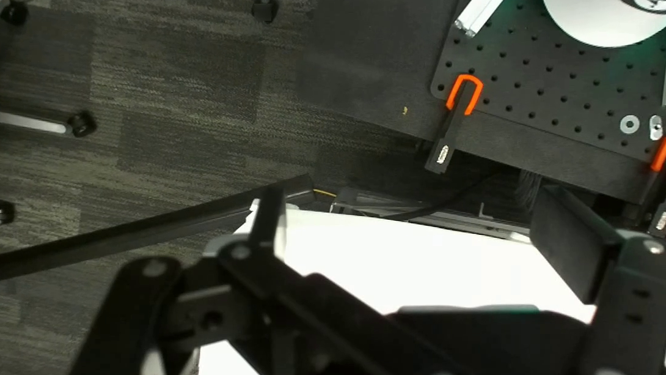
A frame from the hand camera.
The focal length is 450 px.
Camera distance of pixel <25, 242>, in meters? Just the number. 1.551
Please tell me the depth of the dark perforated plate at <555, 89> as seen from the camera. Measure in meters. Just the number. 0.543
From the camera, how far is the orange clamp at <465, 92>, in meters? Just the number. 0.538
Distance between the dark perforated plate at <555, 89> and the orange clamp at <465, 92> please
Measure in meters. Just the number. 0.111
pixel <446, 86> further than 0.33 metres from cam
(Y/N) Y
